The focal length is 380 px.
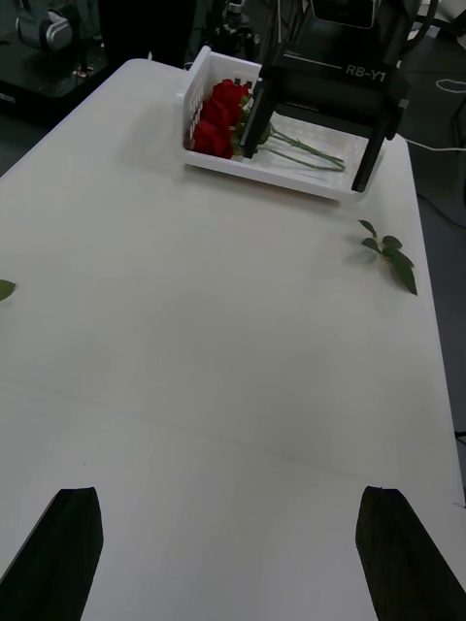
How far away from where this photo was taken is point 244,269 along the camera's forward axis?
1.894 ft

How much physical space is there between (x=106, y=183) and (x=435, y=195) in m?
2.265

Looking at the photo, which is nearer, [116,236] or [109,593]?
[109,593]

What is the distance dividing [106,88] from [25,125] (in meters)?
1.484

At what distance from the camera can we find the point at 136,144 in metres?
0.727

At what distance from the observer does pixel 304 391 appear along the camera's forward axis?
1.543 feet

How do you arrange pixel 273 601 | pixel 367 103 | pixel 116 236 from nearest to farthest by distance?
pixel 367 103 < pixel 273 601 < pixel 116 236

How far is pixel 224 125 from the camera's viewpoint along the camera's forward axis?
2.296 feet

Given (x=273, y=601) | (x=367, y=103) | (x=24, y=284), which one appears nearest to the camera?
(x=367, y=103)

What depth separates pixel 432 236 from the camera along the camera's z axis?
6.786 ft

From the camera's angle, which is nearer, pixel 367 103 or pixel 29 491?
pixel 367 103

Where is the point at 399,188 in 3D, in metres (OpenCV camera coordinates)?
(0.356, -0.258, 0.799)

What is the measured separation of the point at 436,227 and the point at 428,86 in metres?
1.950

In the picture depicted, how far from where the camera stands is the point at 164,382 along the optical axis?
445mm

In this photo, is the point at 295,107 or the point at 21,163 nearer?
the point at 295,107

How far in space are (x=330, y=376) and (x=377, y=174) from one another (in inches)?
21.16

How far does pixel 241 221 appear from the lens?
0.644 m

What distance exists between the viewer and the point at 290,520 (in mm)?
380

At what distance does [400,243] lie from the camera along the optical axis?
2.221 ft

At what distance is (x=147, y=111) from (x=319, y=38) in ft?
2.001

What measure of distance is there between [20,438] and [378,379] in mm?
425

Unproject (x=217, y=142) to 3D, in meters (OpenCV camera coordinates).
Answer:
(-0.023, -0.303, 0.681)

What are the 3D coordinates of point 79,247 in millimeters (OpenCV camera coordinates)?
(-218, -90, 546)
